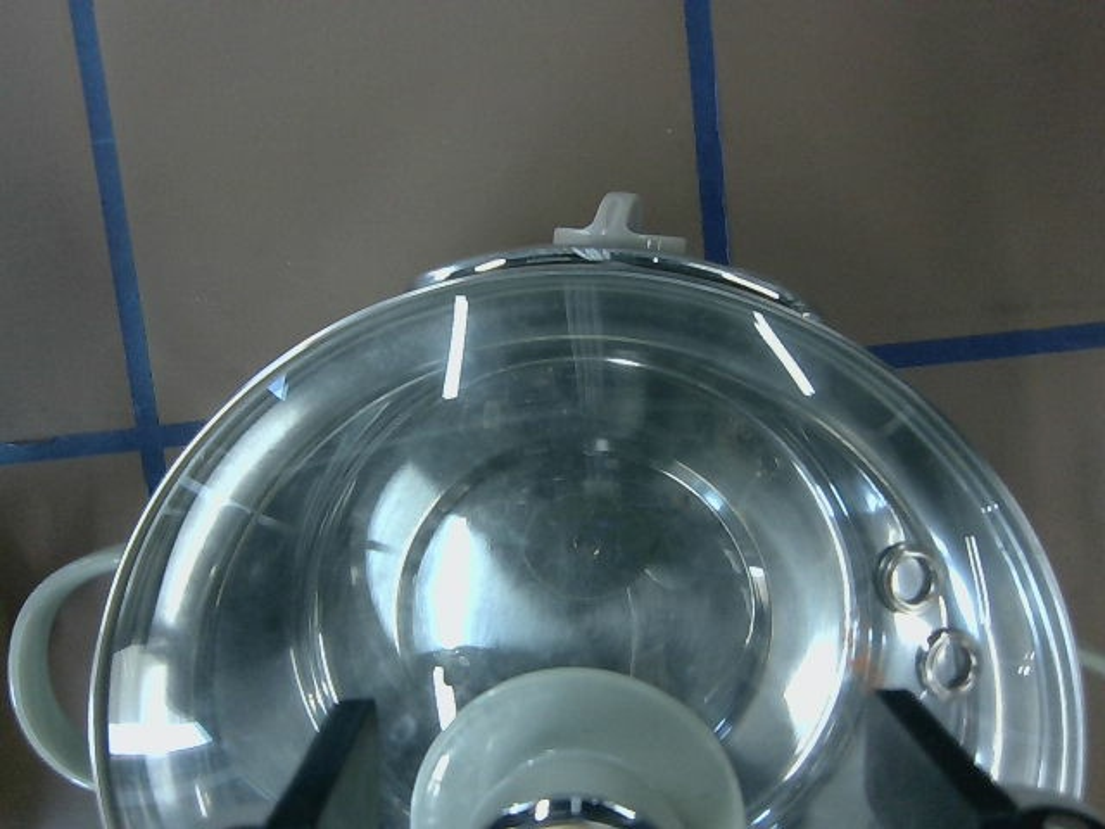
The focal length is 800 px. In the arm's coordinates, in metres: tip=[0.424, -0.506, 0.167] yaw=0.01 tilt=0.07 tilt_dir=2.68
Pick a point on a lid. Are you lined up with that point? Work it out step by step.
Lid: at (558, 458)
Spot straight below the gripper: (617, 709)
Error right in the picture ~ -0.018 m
Error up in the picture ~ 0.037 m
Picture right, in the arm's axes = (cos(yaw), sin(yaw)) = (cos(0.01), sin(0.01)) = (1.000, 0.010)
Picture up, in the arm's axes = (-sin(yaw), cos(yaw)) = (-0.010, 1.000)
Move = error right * picture right + error up * picture up = -0.018 * (1.000, 0.010) + 0.037 * (-0.010, 1.000) = (-0.018, 0.037) m
Target = tip + move = (0.424, -0.506) + (-0.018, 0.037) = (0.406, -0.469) m
Distance to move = sqrt((-0.018)**2 + 0.037**2) = 0.041 m
Lined up (within 0.02 m)? 0.041 >= 0.02, so no
